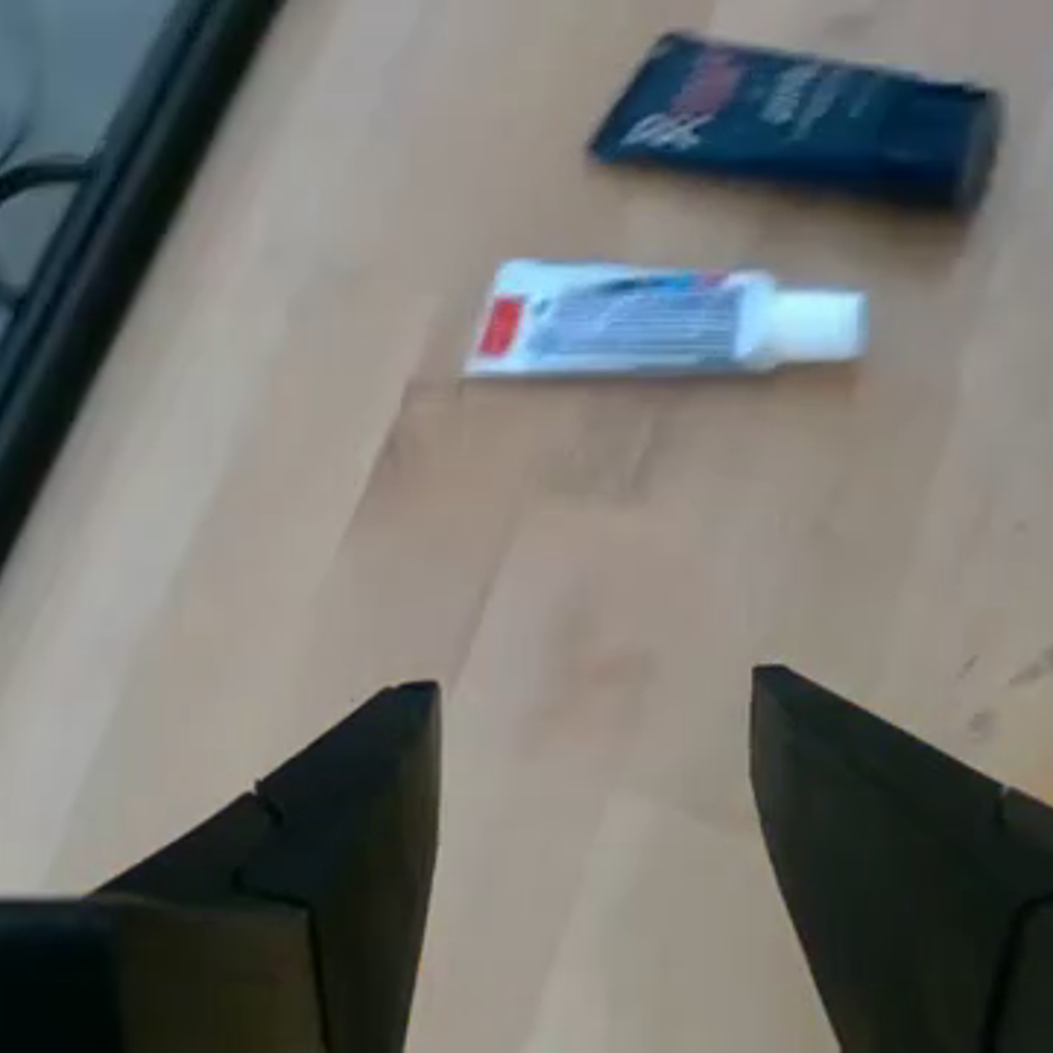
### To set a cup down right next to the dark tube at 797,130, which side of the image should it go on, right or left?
right

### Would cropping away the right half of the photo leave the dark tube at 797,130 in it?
no

